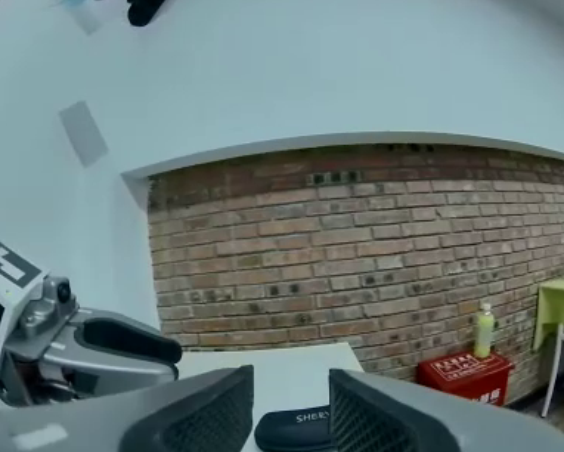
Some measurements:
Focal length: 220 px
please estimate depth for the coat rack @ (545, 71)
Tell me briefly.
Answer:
I don't see any coat rack in this image.
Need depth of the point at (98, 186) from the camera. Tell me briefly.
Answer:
The depth is 66.7cm.
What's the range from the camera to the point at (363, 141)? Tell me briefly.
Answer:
It's about 77.0cm away.
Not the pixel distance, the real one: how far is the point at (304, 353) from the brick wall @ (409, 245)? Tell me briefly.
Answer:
~56.7cm
